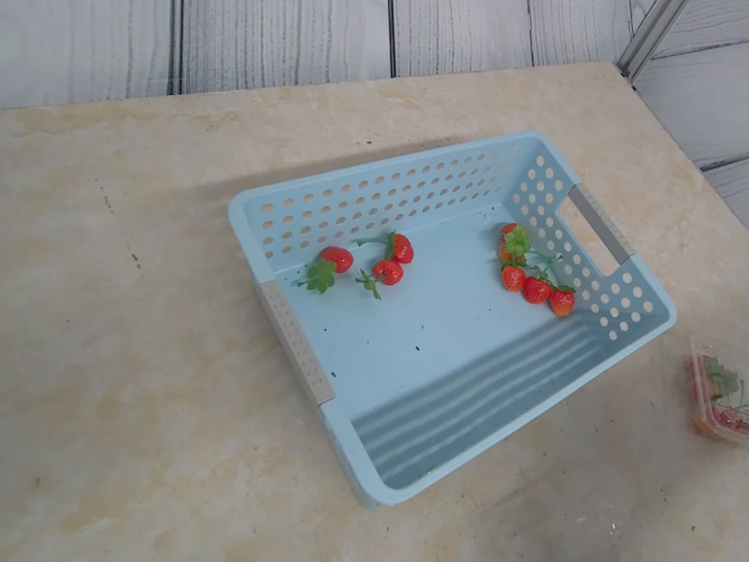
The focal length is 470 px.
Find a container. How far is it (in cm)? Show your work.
Location: (736, 378)
Edge pixels: (733, 345), (743, 445)
Size in the image = √((743 − 733)² + (445 − 345)²) = 100 px
Physical size ≈ 10.5 cm
Distance = focal length × physical size ÷ size in the image = 470 × 10.5 ÷ 100 = 49.4 cm
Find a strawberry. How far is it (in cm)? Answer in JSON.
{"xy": [511, 276], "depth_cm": 43.6}
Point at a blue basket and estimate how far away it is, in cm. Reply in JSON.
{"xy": [431, 369], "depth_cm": 38.0}
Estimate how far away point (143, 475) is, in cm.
28.7
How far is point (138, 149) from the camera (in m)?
0.39
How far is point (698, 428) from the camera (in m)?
0.45
